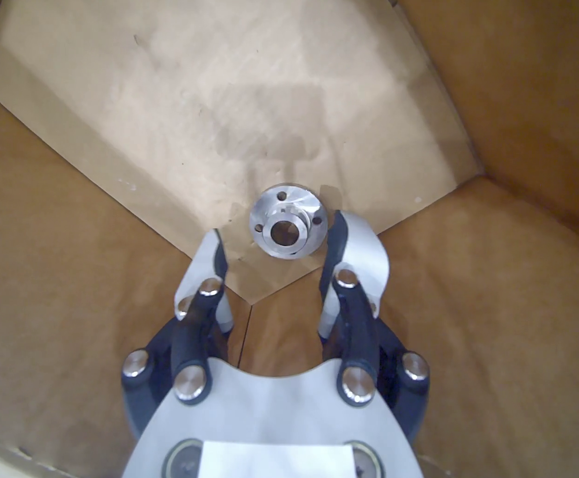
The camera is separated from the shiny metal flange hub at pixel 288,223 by 14.8 centimetres.
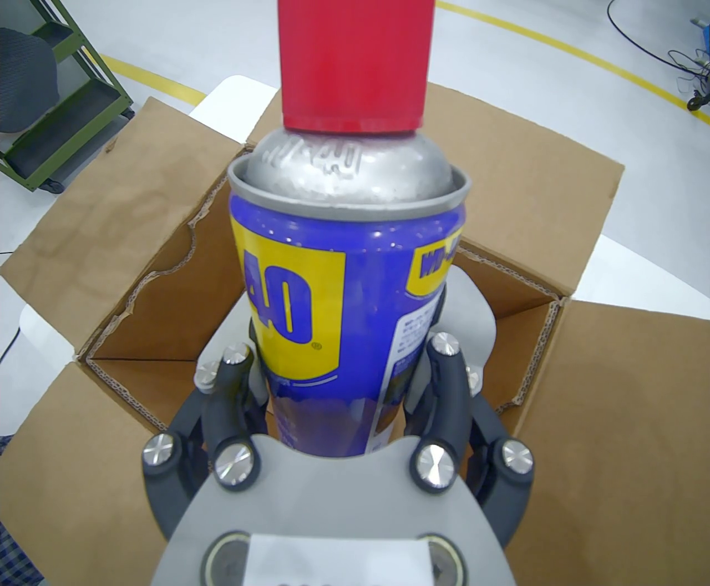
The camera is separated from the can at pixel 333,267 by 5.6 centimetres.
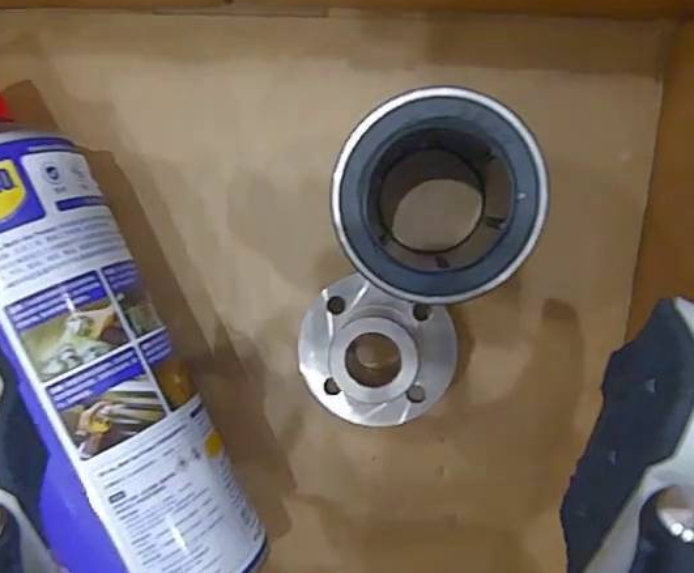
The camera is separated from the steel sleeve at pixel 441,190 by 21.5 centimetres.
